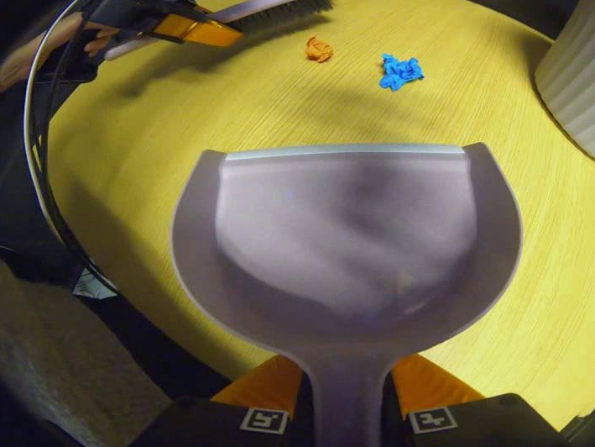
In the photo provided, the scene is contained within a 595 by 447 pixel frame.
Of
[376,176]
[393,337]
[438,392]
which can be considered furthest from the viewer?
[376,176]

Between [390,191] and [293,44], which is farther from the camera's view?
[293,44]

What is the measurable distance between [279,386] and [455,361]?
15.5 centimetres

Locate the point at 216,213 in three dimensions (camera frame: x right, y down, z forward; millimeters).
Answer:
(-59, -8, 190)

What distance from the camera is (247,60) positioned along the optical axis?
274mm

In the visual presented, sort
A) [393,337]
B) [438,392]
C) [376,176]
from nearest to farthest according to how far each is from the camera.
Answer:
[438,392] < [393,337] < [376,176]

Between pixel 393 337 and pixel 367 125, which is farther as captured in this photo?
pixel 367 125

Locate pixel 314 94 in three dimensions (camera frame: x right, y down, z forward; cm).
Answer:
(1.2, -14.5, 24.0)

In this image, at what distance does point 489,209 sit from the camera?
0.138 meters

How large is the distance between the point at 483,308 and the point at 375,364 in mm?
61

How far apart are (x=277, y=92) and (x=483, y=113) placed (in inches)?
8.39

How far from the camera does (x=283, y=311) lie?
0.159 metres

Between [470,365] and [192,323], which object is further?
[192,323]

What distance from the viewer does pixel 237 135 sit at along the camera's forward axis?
0.246 meters

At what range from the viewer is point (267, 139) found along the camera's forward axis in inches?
9.35

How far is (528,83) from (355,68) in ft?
0.722

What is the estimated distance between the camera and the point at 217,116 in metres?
0.258

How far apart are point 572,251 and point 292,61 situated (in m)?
0.375

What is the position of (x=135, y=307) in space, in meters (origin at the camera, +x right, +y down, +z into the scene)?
(-0.173, 0.095, 0.230)

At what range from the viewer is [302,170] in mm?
185

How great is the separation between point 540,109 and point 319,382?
1.167 feet

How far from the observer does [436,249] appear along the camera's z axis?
0.154 metres

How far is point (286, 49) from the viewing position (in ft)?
0.876
